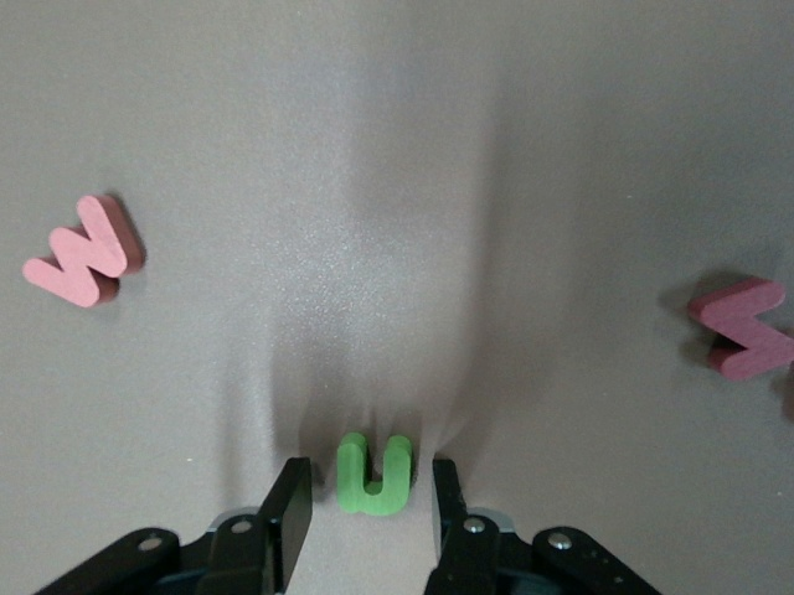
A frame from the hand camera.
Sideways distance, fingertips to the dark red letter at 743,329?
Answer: Right: 4.1in.
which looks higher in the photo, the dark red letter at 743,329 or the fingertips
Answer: The dark red letter at 743,329.
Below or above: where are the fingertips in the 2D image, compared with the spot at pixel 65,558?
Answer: Above.
